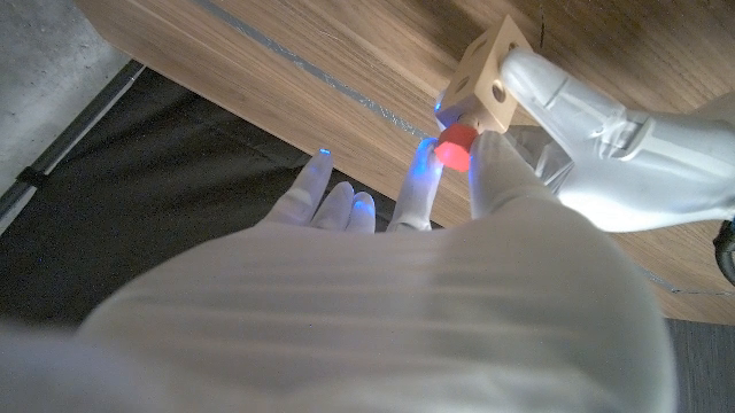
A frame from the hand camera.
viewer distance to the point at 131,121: 19.6 in.
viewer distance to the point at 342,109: 16.1 in.
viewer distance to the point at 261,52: 14.3 in.
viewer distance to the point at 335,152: 21.0 in.
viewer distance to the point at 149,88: 20.3 in.
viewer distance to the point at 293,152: 22.9 in.
